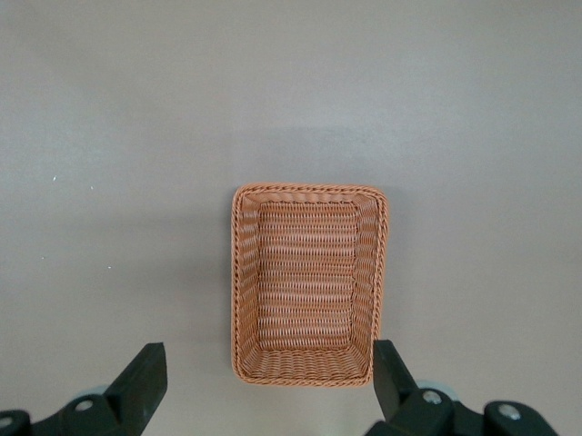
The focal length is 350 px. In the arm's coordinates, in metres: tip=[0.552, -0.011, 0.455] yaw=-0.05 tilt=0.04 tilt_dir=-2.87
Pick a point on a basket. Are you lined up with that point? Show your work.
Basket: at (310, 241)
Spot straight below the gripper: (295, 220)
Gap right in the image ≈ 0.026 m
Gap up in the image ≈ -0.036 m
Image right, in the arm's axes = (cos(yaw), sin(yaw)) = (cos(-0.05), sin(-0.05)) = (0.999, -0.050)
Image up, in the arm's axes = (-sin(yaw), cos(yaw)) = (0.050, 0.999)
Move = gap right × image right + gap up × image up = 0.026 × (0.999, -0.050) + (-0.036) × (0.050, 0.999) = (0.024, -0.037) m
New position = tip + move = (0.552, -0.011) + (0.024, -0.037) = (0.576, -0.048) m
Distance to move = √(0.024² + (-0.037)²) = 0.044 m
Lined up (within 0.02 m)? 0.044 ≥ 0.02, so no
